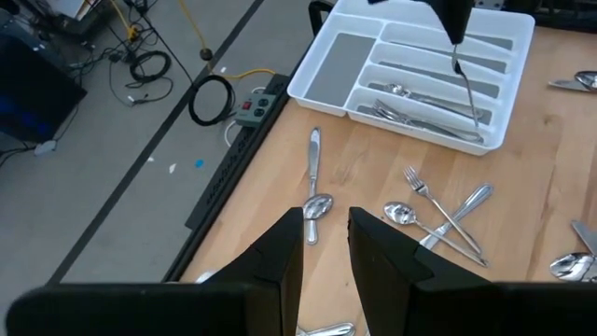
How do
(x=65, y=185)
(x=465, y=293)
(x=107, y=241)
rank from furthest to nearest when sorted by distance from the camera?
(x=65, y=185), (x=107, y=241), (x=465, y=293)

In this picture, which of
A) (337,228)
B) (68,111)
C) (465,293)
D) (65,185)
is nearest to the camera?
(465,293)

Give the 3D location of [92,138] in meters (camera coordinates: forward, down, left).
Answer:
(1.975, -0.213, 1.373)

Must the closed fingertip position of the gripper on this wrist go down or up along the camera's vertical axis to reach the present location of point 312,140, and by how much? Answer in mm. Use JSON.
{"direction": "up", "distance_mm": 78}

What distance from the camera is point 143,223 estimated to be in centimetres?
161.6

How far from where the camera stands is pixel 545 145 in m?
0.498

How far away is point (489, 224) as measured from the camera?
0.466 metres

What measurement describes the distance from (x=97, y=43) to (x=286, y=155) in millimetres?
2602

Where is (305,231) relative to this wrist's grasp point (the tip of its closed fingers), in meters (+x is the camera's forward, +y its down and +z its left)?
(0.412, 0.086, 0.002)

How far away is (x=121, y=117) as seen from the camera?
1.994 m

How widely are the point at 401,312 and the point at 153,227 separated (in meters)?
1.744

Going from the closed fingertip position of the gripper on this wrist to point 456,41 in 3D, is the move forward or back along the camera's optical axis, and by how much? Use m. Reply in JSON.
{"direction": "forward", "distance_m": 0.258}

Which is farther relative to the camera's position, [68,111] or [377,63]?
[68,111]

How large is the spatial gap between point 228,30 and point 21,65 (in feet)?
4.166

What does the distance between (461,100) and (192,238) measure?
0.557 m

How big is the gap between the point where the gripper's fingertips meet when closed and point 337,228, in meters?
0.416

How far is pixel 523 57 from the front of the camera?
522mm

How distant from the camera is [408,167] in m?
0.532

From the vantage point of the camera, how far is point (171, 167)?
172.9cm

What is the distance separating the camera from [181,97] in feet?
6.384

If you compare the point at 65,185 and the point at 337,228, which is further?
the point at 65,185

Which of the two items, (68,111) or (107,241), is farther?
(68,111)

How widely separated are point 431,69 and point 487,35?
0.134 meters

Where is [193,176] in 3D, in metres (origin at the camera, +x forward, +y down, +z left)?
(1.668, 0.033, 0.593)

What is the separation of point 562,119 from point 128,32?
2.755 metres

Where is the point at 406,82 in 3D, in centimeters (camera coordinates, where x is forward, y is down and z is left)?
(58.4, -17.1, -20.5)

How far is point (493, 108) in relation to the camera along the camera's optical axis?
53.5cm
